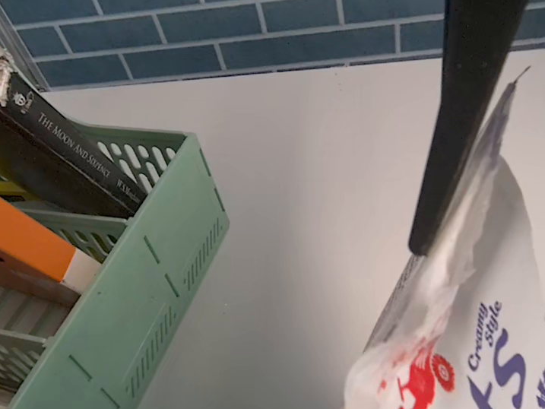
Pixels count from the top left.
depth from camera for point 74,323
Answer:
About 0.273 meters.
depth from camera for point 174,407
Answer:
About 0.327 meters.
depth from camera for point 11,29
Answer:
About 0.665 meters.
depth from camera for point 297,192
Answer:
About 0.435 meters.
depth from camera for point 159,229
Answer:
About 0.327 meters.
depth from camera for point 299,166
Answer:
About 0.459 meters.
